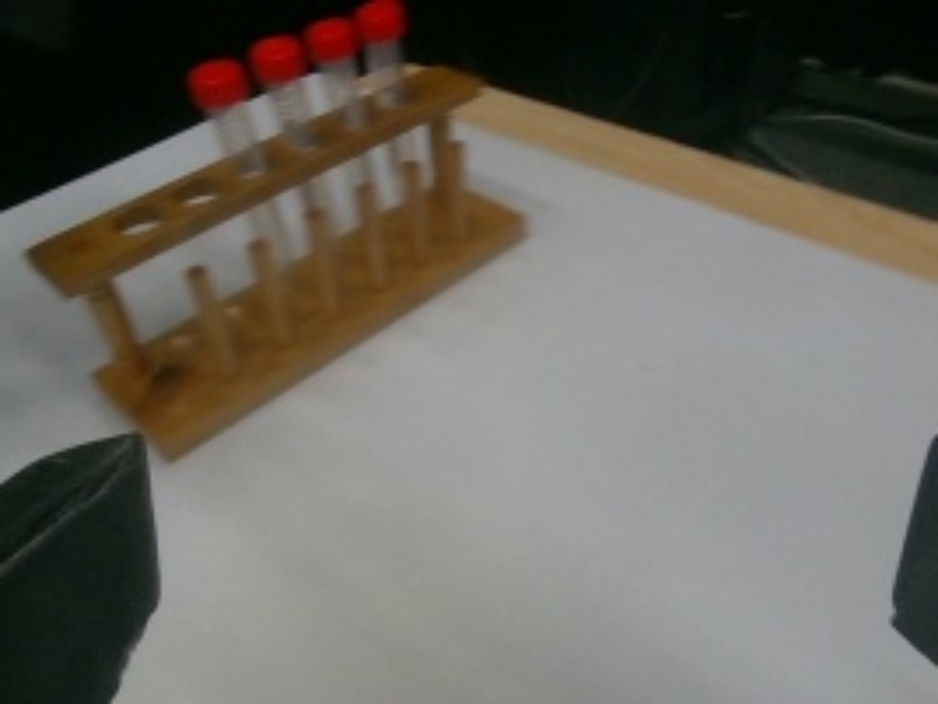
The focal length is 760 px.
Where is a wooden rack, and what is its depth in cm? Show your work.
Position in the image: (187, 376)
Endpoints: (114, 347), (462, 182)
Size in the image = √((462 - 114)² + (347 - 182)²) = 385 px
Physical size ≈ 19.0 cm
Depth = focal length · physical size / size in the image = 760 · 19.0 / 385 = 37.5 cm
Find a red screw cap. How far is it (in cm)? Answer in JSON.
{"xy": [274, 57], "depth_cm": 32.1}
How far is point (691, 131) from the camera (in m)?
1.649
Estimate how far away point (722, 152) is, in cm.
173.6
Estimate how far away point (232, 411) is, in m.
0.348
